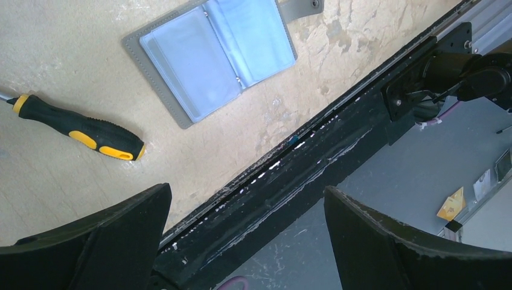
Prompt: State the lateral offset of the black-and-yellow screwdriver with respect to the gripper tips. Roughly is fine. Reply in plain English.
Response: The lateral shift required before the jaws line up with the black-and-yellow screwdriver is 13 centimeters to the left.

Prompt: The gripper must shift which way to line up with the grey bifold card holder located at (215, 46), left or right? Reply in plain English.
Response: Horizontally, the grey bifold card holder is offset from the gripper to the left.

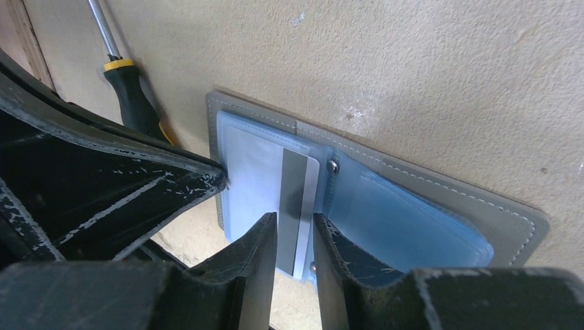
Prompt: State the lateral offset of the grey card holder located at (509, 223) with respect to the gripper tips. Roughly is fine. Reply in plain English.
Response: The lateral shift required before the jaws line up with the grey card holder is 8 centimeters to the right.

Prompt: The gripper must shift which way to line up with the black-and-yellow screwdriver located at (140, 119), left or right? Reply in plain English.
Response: Horizontally, the black-and-yellow screwdriver is offset from the gripper to the left.

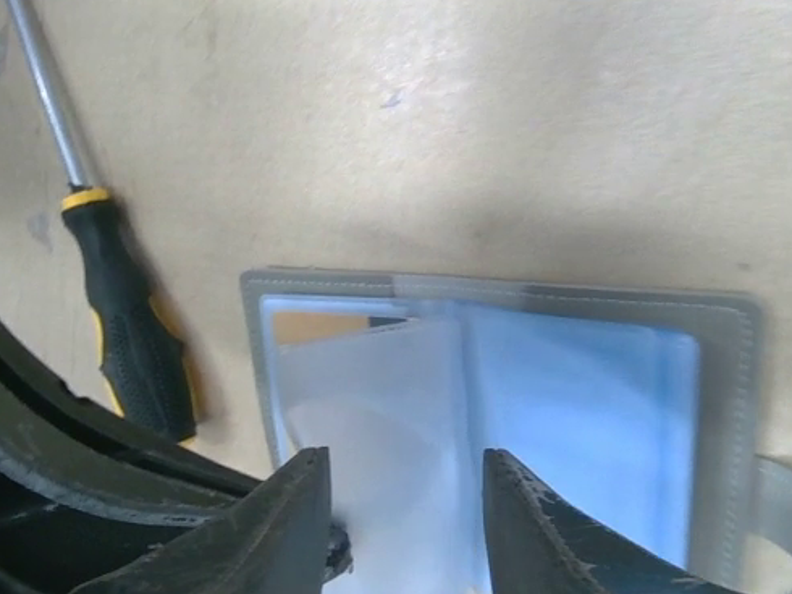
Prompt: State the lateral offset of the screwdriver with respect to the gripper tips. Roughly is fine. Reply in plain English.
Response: The lateral shift required before the jaws line up with the screwdriver is 10 centimeters to the left.

